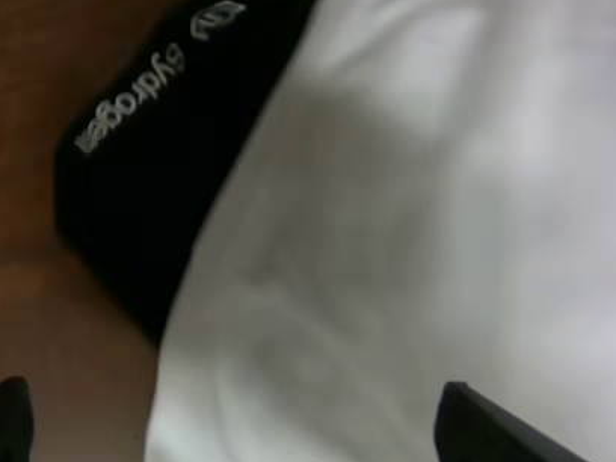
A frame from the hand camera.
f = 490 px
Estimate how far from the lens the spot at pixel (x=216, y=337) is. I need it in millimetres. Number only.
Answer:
160
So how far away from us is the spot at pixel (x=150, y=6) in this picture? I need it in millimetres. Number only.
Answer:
205
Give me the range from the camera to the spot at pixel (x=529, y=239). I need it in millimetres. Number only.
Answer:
126
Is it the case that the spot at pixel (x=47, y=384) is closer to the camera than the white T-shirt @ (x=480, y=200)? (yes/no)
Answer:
no
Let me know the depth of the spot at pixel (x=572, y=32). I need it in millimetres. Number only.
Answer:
127
